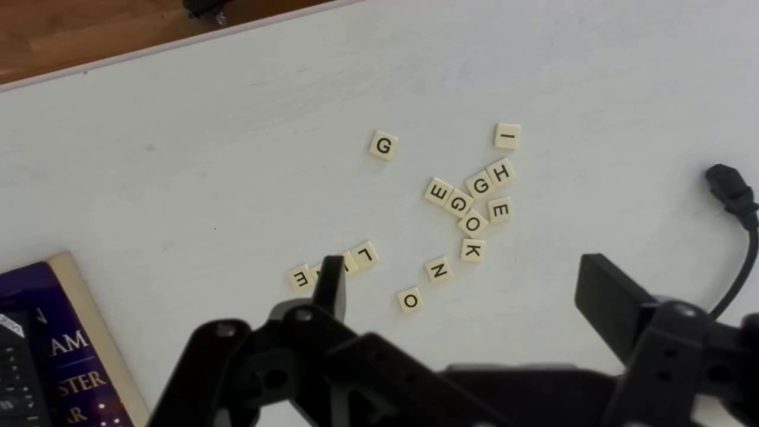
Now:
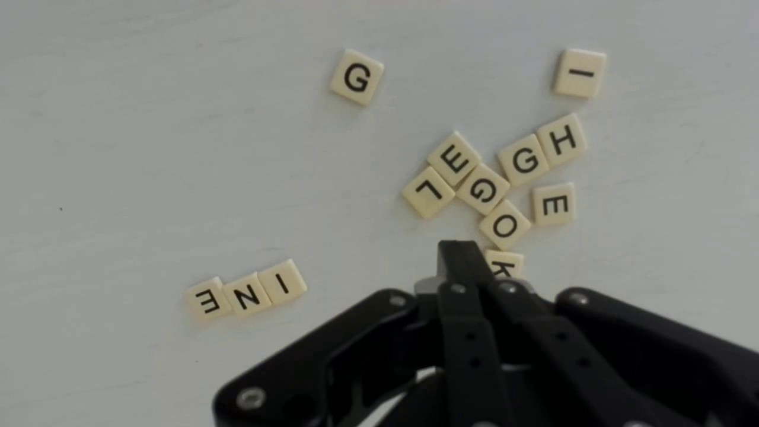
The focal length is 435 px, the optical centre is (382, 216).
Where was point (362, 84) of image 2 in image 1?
[386, 149]
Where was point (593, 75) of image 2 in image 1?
[514, 136]
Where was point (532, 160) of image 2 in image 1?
[485, 185]
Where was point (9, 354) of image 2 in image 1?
[179, 318]
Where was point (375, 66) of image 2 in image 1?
[393, 138]
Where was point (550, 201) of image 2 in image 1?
[497, 208]
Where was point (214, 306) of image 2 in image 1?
[305, 281]
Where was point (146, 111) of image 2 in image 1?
[266, 170]
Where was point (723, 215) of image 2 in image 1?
[599, 210]
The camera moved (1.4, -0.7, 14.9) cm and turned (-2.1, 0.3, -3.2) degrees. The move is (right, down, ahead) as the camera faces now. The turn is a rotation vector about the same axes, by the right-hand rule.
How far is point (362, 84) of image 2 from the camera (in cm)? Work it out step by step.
Match in image 1: (386, 149)
Lens distortion: small
Without the rotation = (386, 149) rotated by (2.1, -0.3, 3.2) degrees = (388, 133)
Shift in y = 133 - 84 = 49 px
Pixels from centre = 133 - 216 = -83 px
Depth = (focal length * move down - pixels from centre * move ahead) / shift = (435 * (-0.7) - (-83) * 14.9) / 49 = (-304.5 - (-1236.7)) / 49 = 932.2 / 49 = 19.0 cm
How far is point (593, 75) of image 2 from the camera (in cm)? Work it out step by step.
Match in image 1: (514, 136)
Lens distortion: small
Without the rotation = (514, 136) rotated by (2.1, -0.3, 3.2) degrees = (517, 127)
Shift in x = 517 - 593 = -76 px
Pixels from centre = 517 - 382 = 135 px
Depth = (focal length * move right - pixels from centre * move ahead) / shift = (435 * 1.4 - 135 * 14.9) / (-76) = (609 - 2011.5) / (-76) = -1402.5 / (-76) = 18.5 cm
